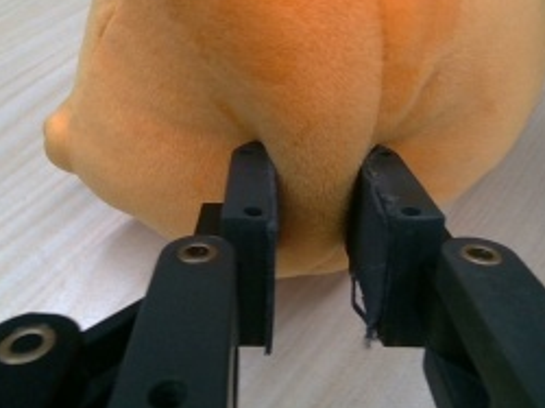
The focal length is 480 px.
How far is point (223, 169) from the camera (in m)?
0.100
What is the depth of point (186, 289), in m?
0.062
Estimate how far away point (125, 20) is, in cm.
9.2
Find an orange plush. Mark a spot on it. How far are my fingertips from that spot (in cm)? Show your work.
Where the fingertips would meet: pixel (310, 188), depth ~ 11.4 cm
Orange plush: pixel (323, 25), depth ~ 7.8 cm
Ahead = object depth - fingertip depth = 7.8 - 11.4 = -3.6 cm
Right of the fingertips ~ -0.1 cm
Down from the fingertips ~ -2.9 cm
Distance = sqrt(ahead**2 + right**2 + down**2) = sqrt((-3.6)**2 + (-0.1)**2 + (-2.9)**2) = 4.6 cm
